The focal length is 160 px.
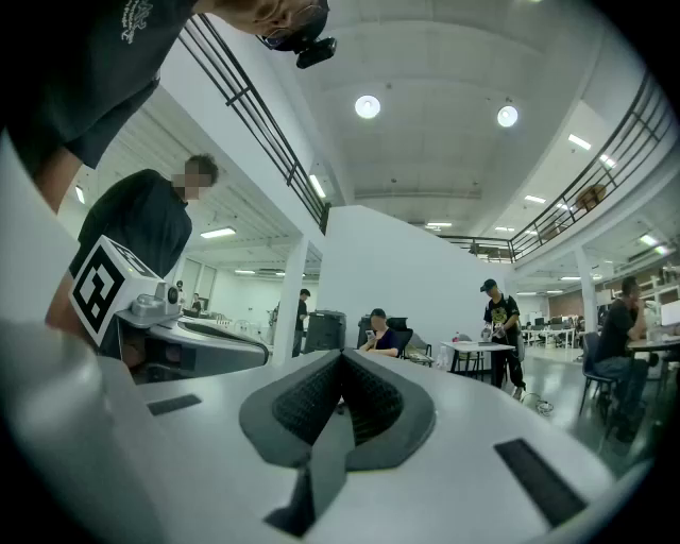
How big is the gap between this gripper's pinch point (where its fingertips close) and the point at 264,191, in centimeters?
218.6

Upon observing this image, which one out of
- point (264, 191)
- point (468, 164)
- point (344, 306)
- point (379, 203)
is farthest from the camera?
point (379, 203)

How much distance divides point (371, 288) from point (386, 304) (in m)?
0.414

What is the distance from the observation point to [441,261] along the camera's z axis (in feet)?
9.606

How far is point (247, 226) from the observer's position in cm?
296.3

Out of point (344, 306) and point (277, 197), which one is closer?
point (277, 197)

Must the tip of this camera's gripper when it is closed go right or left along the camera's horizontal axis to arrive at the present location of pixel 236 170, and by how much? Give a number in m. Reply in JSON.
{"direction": "left", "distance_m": 1.130}

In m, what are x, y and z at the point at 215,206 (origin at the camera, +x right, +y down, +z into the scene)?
(-2.212, -1.118, 2.269)

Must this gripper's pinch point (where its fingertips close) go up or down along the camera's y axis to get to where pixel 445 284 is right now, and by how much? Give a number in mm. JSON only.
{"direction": "down", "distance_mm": 210}

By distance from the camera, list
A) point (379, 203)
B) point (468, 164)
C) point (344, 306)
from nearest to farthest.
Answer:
point (344, 306), point (468, 164), point (379, 203)

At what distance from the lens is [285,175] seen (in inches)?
91.82

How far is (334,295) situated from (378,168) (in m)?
4.700

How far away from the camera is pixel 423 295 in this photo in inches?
111.09

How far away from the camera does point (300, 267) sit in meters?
2.671

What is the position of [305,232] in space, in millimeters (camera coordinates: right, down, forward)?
(-659, -695, 2819)

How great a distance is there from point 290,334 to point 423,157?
604.9cm

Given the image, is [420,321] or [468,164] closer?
[420,321]

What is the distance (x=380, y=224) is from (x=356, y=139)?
120.48 inches

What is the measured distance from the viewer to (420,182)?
5.224 m

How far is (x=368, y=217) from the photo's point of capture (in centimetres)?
353.0

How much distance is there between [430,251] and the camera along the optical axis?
3.030 metres

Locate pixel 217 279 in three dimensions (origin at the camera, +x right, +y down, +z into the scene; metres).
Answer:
(-4.869, 0.366, 5.360)

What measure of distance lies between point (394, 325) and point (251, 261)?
4.969 meters

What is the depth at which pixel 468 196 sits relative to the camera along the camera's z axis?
511.2cm

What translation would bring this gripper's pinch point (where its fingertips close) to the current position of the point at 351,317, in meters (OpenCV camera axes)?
(0.181, 0.829, 2.862)

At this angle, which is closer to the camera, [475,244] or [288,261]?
[288,261]

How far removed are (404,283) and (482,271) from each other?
1.748 m
